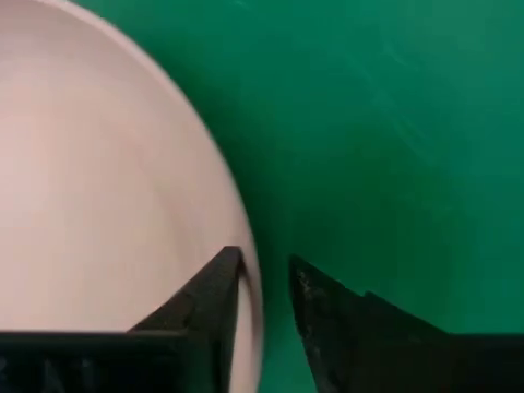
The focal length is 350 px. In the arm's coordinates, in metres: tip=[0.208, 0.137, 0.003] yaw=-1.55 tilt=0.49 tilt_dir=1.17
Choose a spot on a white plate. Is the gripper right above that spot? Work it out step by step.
White plate: at (59, 206)
Spot straight below the gripper: (269, 249)
Gap right in the image ≈ -0.089 m
Gap up in the image ≈ 0.008 m
Image right, in the arm's axes = (cos(yaw), sin(yaw)) = (cos(-1.55), sin(-1.55)) = (0.021, -1.000)
Image up, in the arm's axes = (-sin(yaw), cos(yaw)) = (1.000, 0.021)
Move = gap right * image right + gap up * image up = -0.089 * (0.021, -1.000) + 0.008 * (1.000, 0.021) = (0.006, 0.089) m
Target = tip + move = (0.208, 0.137) + (0.006, 0.089) = (0.214, 0.226) m
Length of the move = sqrt(0.006^2 + 0.089^2) = 0.089 m
Lined up (within 0.02 m)? 0.089 >= 0.02, so no
